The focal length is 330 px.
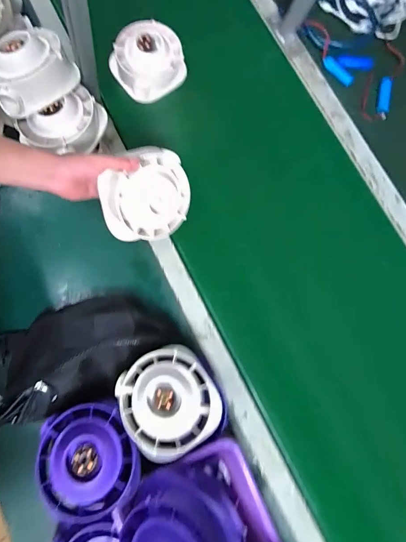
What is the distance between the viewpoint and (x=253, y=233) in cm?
88.1

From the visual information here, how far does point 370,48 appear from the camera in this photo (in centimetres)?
70.1

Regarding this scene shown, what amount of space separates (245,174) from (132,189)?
1.492 feet

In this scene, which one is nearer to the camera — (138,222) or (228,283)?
(138,222)

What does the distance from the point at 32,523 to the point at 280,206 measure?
0.792 metres

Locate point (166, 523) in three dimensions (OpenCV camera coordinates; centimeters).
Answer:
(-5.1, 28.6, 40.8)

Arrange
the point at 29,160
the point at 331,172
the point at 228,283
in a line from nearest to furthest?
the point at 29,160 < the point at 331,172 < the point at 228,283

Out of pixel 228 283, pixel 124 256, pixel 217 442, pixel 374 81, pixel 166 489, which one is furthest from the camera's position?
pixel 228 283

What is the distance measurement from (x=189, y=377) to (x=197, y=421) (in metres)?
0.057

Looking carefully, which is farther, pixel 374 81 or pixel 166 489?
pixel 374 81

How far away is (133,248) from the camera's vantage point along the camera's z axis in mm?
596

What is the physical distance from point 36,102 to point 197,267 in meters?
0.568

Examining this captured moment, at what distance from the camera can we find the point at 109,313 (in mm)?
517

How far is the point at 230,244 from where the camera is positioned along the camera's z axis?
2.920 feet

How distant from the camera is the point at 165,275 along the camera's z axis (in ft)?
1.933

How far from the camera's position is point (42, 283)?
574 millimetres

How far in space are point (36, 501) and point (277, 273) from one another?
66.9 cm

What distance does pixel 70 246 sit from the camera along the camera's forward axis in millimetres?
592

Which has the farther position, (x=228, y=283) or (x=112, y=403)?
(x=228, y=283)

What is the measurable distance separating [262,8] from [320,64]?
0.577 feet

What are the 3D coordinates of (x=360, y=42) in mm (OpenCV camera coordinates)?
(311, -479, 699)

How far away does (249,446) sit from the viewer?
592mm

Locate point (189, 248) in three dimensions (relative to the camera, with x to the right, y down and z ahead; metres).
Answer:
(-0.054, -0.072, 0.902)
